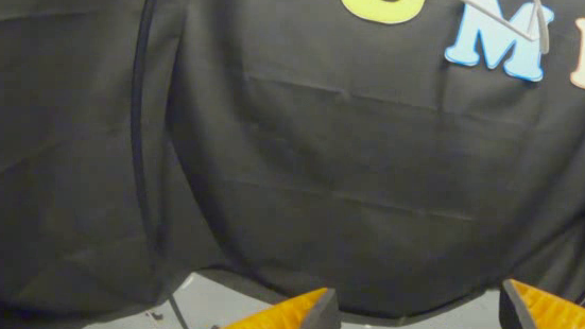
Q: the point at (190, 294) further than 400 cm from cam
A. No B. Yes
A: A
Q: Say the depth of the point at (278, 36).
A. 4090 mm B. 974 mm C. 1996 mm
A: B
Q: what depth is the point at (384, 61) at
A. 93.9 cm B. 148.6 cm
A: A
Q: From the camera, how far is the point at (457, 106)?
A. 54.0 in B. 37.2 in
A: B
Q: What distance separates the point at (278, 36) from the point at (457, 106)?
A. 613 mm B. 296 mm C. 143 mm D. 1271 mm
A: A
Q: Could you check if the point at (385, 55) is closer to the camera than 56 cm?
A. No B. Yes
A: A
